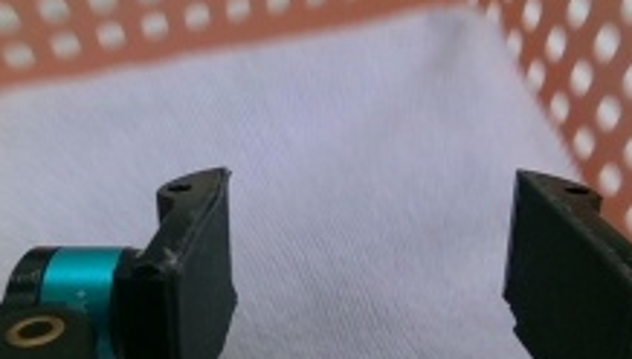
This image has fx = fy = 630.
1. Does the surface at (456, 296) appear closer to the camera than the surface at (563, 354) in this picture?
No.
2. how far apart the surface at (282, 131) and the folded white towel at (392, 233)
Reply in plain English.
A string stretched from the surface at (282, 131) to the folded white towel at (392, 233) would measure 5.4 centimetres.
3. Estimate how far from the lens the folded white towel at (392, 233) is. Reply in plain English.
Measured from the camera, the folded white towel at (392, 233) is 21.1 centimetres away.
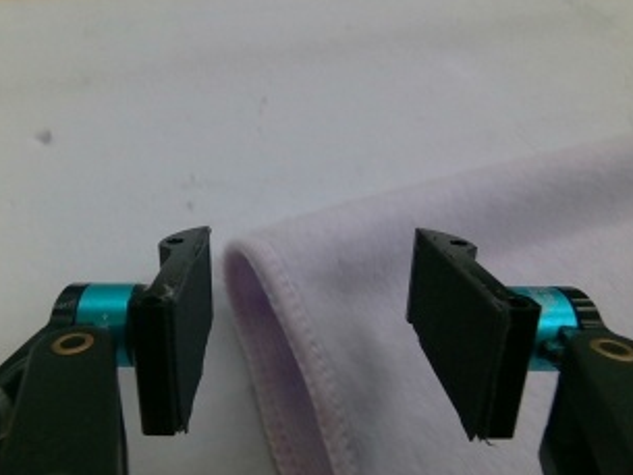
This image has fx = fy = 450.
4. Does the surface at (106, 339) appear closer to the camera than the surface at (428, 349) in this picture?
Yes.
5. how far apart the surface at (106, 339) and the surface at (339, 142)
Reply in plain English.
A string stretched from the surface at (106, 339) to the surface at (339, 142) would measure 13.3 centimetres.
6. Estimate how far from the lens the surface at (295, 54) is. Reply in plain English.
Measured from the camera, the surface at (295, 54) is 20.8 centimetres away.
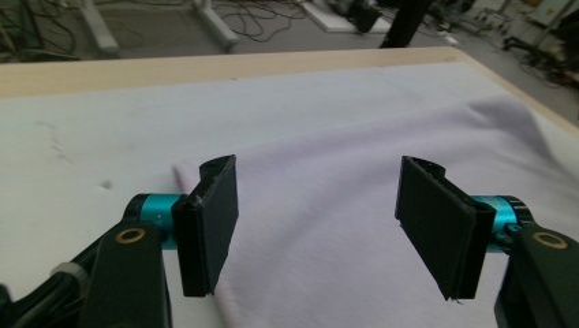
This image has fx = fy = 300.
7. Does the cloth at (342, 170) appear closer to the camera than the surface at (105, 146) in this picture?
No.
8. how far apart the cloth at (342, 170) and the surface at (56, 33)
Reply in plain English.
A string stretched from the cloth at (342, 170) to the surface at (56, 33) would measure 162.0 centimetres.
9. Estimate how far from the lens the surface at (553, 163) is. Reply in plain English.
Measured from the camera, the surface at (553, 163) is 32.2 centimetres away.
